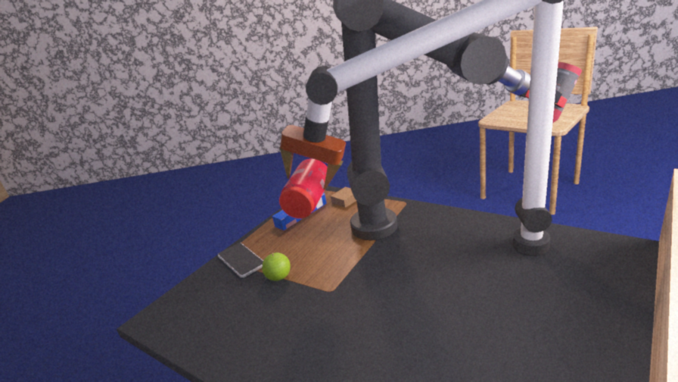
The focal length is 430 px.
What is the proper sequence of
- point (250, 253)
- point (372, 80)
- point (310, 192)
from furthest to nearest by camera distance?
point (250, 253) → point (372, 80) → point (310, 192)

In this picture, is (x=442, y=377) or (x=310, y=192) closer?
(x=442, y=377)

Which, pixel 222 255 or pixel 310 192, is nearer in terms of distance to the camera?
pixel 310 192

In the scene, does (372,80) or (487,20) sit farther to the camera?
(372,80)

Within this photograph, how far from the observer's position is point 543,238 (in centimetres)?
100.3

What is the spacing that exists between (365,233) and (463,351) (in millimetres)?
434

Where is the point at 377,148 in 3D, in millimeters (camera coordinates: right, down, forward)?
(99, -107, 1090)

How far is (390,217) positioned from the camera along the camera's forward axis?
119.3cm

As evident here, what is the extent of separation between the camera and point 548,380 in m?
0.719

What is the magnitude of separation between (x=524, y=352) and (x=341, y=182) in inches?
88.42

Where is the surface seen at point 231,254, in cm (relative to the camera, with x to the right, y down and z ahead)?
(-30.0, 17.7, 120.2)

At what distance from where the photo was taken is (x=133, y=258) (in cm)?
249.6

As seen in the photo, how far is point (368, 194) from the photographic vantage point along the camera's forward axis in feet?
3.646

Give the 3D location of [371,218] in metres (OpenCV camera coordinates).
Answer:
(0.089, 0.075, 1.163)

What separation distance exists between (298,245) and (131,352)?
1116 millimetres

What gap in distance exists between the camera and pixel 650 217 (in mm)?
2076

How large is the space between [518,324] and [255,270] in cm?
64.0

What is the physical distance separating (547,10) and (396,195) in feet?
6.344

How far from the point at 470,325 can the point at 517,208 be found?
32.0cm

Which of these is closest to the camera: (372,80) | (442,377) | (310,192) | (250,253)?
(442,377)

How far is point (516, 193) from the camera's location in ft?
8.108

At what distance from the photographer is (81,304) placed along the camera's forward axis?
217.8 centimetres

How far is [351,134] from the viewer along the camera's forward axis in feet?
3.537
